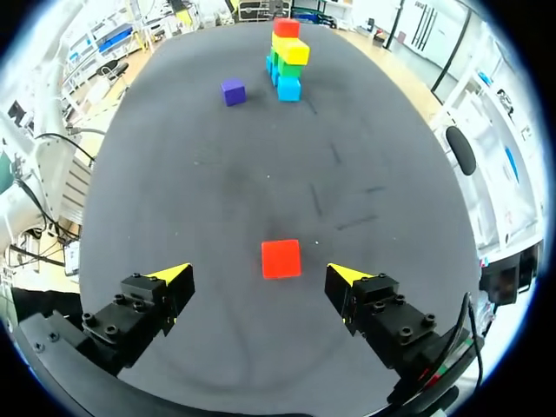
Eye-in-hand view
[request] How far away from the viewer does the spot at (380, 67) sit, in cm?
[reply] 34.2 cm
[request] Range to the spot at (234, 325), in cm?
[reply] 14.5 cm
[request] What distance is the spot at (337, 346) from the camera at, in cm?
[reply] 13.4 cm
